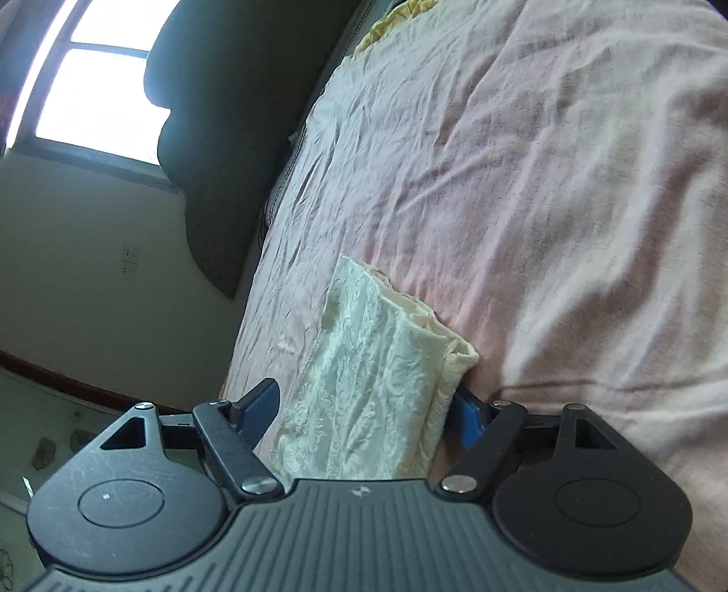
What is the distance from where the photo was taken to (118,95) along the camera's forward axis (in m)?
0.97

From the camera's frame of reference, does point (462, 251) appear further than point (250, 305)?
No

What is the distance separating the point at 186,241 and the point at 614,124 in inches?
59.97

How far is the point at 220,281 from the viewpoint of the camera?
140.1 cm

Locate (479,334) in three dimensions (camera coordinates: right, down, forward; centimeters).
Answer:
(5.1, 1.1, 14.5)

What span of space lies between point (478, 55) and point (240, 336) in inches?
28.16

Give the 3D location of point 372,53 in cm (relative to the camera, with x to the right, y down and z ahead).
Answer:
(1.1, -38.1, 39.9)

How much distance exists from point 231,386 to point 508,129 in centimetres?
71.7

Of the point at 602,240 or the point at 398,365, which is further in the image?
the point at 398,365

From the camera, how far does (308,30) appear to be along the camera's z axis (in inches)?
42.40

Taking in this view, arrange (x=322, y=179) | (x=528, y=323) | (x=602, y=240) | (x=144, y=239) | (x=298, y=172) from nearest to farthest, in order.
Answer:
1. (x=602, y=240)
2. (x=528, y=323)
3. (x=322, y=179)
4. (x=298, y=172)
5. (x=144, y=239)

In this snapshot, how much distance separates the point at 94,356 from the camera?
1312 mm

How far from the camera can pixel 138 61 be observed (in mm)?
935

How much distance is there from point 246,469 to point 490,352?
0.11 metres

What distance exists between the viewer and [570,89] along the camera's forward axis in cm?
11.1

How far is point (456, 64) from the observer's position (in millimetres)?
195

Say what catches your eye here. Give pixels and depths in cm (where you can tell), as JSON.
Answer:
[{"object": "pants", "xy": [387, 328]}, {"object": "wall socket", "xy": [130, 260], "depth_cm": 125.3}, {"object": "bright window", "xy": [91, 82]}]

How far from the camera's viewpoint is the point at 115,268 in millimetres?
1237
